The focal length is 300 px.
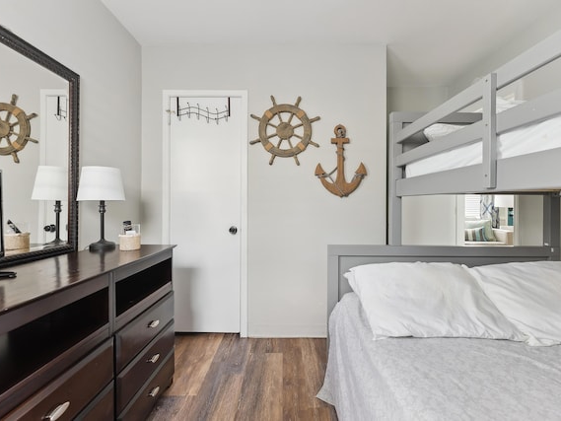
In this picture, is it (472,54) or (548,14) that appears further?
(472,54)

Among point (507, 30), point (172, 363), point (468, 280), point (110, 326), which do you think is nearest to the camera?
point (110, 326)

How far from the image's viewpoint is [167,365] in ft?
6.06

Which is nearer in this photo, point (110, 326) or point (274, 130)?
point (110, 326)

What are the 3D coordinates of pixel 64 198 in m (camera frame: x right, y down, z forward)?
(-1.22, -0.07, 1.74)

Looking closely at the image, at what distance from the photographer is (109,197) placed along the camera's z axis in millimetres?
1768

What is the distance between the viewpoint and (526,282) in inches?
60.1

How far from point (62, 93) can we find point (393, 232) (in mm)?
2213

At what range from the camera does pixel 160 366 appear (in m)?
1.74

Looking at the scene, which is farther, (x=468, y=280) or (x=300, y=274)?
(x=300, y=274)

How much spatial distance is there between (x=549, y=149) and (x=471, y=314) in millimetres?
793

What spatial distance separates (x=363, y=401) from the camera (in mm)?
1104

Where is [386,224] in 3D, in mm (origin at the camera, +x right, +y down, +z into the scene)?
(1001, 129, 2833)

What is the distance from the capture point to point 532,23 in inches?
89.2

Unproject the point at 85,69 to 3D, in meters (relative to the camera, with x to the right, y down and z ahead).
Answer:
(-1.24, -0.90, 1.95)

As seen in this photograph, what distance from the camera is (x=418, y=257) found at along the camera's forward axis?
77.0 inches

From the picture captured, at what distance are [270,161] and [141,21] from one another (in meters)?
1.45

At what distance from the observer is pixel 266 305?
2688 mm

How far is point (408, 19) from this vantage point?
7.45 ft

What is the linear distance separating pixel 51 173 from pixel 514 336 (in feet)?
7.77

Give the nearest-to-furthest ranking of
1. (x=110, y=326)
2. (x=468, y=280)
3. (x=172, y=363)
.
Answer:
(x=110, y=326), (x=468, y=280), (x=172, y=363)

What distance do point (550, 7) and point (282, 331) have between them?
10.4 feet

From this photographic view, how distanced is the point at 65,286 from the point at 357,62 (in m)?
2.63
